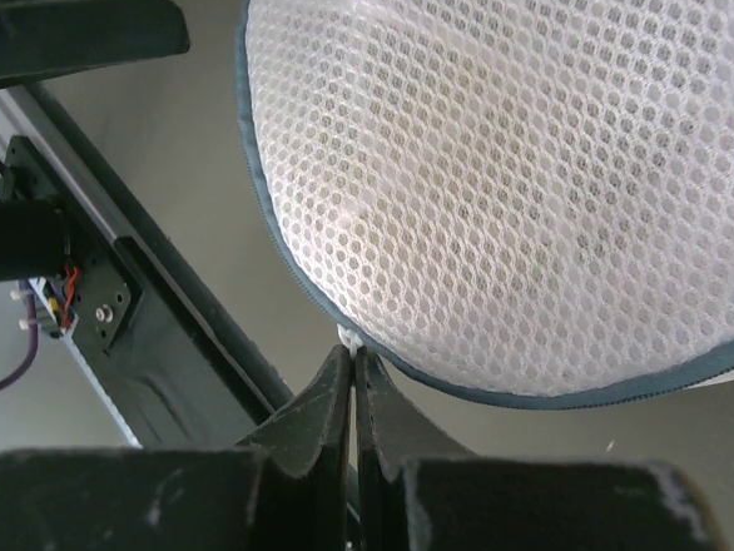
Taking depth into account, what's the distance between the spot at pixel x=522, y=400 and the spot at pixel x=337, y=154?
2.9 in

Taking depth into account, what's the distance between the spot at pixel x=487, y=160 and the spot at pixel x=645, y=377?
2.2 in

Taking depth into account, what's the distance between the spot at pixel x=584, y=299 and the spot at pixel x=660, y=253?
0.7 in

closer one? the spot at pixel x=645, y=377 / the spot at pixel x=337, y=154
The spot at pixel x=645, y=377

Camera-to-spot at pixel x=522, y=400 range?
4.3 in

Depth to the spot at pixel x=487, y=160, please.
4.4 in

